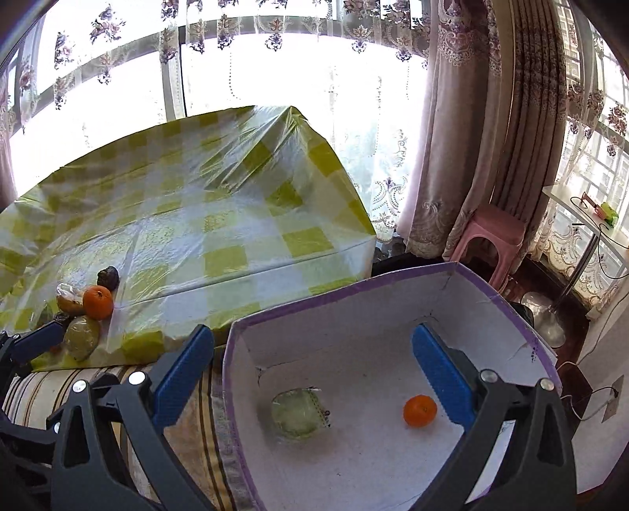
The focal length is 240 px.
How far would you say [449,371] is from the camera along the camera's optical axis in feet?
0.231

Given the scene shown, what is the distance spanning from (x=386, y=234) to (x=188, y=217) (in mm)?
1066

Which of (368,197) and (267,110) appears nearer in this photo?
(267,110)

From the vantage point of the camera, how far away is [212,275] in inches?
11.02

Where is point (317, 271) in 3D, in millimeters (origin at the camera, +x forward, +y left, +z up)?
(285, -4, -15)

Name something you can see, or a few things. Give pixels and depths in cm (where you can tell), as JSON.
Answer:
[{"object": "pink stool", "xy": [499, 235], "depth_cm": 80.8}, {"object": "small side table", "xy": [581, 212]}, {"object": "small orange", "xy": [420, 411], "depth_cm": 21.6}, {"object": "purple-rimmed white box", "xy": [393, 353], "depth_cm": 31.1}, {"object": "wrapped green fruit", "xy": [297, 412], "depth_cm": 21.8}]

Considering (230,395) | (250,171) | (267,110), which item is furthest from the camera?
(267,110)

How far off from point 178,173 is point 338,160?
1.376 ft

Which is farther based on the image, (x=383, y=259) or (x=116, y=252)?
(x=383, y=259)

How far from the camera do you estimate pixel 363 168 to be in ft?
3.196

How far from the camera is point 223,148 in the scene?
51.8 centimetres

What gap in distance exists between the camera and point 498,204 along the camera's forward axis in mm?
1135

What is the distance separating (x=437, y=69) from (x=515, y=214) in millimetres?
913

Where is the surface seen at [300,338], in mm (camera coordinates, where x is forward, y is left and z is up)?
(279, 15, -95)

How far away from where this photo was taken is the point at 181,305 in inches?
9.57

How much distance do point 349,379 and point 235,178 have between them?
16.38 inches

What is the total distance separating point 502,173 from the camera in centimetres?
102.3

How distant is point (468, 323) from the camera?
287mm
